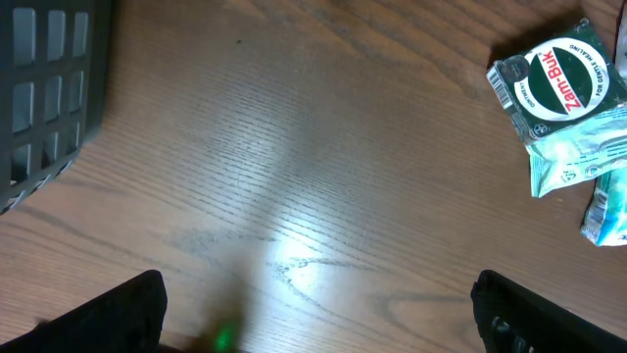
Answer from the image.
Kindly provide the distance between pixel column 398, row 319 and the Zam-Buk packet seen at column 558, row 86. Use inches. Answer in JSON.
=> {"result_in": 10.5}
Is the separation between the Zam-Buk packet seen at column 558, row 86 and the camera under 6 inches? Answer in JSON.
=> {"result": false}
Is it pixel column 398, row 319 or pixel column 437, row 201 that's closer to the camera? Answer in JSON.
=> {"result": "pixel column 437, row 201"}
In terms of distance to the camera, which is greater: pixel column 275, row 46 or pixel column 52, row 127? Answer in JSON.
=> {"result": "pixel column 275, row 46"}
How far into the scene is pixel column 546, row 112, counting from the camera in inches? Answer in JSON.
=> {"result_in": 8.7}
